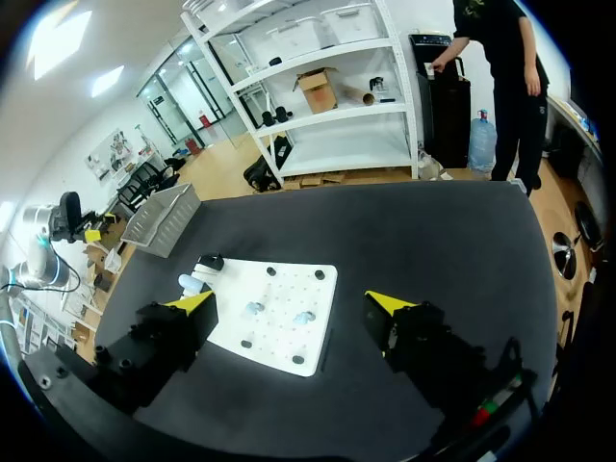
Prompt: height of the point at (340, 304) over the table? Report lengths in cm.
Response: 0.0 centimeters.

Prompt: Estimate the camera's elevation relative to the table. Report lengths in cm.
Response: 25.9 centimeters.

